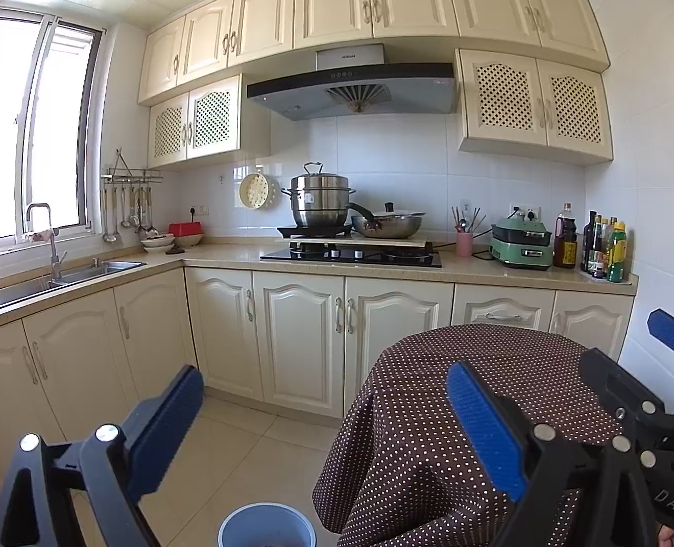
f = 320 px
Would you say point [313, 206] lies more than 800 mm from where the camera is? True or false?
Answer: true
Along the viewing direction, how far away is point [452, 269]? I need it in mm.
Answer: roughly 1091 mm
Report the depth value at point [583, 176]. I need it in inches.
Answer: roughly 47.7 in
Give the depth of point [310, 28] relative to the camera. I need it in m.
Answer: roughly 1.093 m
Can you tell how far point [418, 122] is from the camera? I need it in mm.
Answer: roughly 1448 mm
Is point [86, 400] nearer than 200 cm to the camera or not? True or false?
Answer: true
